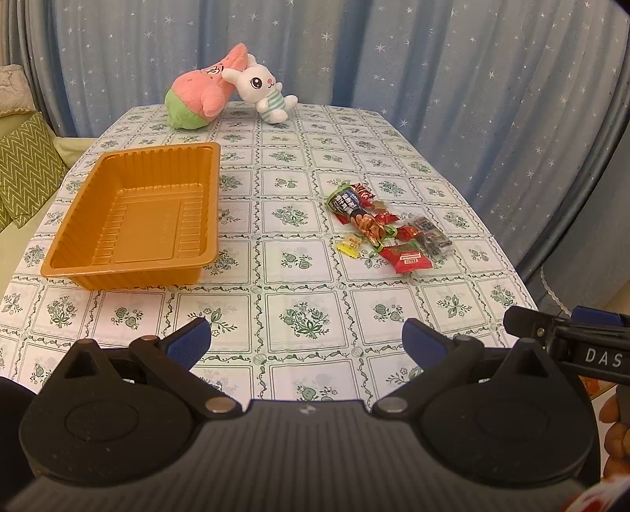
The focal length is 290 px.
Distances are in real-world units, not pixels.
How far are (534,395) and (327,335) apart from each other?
263mm

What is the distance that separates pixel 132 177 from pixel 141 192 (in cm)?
3.4

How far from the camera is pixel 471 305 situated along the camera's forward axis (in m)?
0.355

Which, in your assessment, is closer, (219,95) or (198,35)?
(219,95)

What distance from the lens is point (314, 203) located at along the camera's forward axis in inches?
18.26

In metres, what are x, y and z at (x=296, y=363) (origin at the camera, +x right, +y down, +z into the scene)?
(-0.010, 0.114, 0.278)

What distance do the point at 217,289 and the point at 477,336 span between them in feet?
1.074

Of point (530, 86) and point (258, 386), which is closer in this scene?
point (258, 386)

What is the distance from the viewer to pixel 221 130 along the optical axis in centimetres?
62.0

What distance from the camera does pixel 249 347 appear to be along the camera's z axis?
284 mm

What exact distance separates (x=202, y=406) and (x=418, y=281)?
0.360 meters

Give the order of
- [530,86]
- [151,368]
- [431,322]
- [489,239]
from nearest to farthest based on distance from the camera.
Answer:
1. [151,368]
2. [431,322]
3. [489,239]
4. [530,86]

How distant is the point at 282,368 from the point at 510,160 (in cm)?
122.3

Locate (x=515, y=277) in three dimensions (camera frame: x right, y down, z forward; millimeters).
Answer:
(350, 47, 401)

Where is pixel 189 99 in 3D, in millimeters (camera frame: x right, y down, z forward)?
(-253, -323, 538)

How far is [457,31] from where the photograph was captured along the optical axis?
2.136 feet

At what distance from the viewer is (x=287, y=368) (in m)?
0.273

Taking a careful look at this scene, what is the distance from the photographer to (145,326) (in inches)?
10.96

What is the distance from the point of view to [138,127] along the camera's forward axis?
2.009 ft

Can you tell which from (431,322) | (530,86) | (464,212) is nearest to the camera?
(431,322)

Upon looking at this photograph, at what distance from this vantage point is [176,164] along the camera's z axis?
1.440 ft

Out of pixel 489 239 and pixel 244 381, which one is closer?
pixel 244 381

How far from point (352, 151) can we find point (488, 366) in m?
0.590
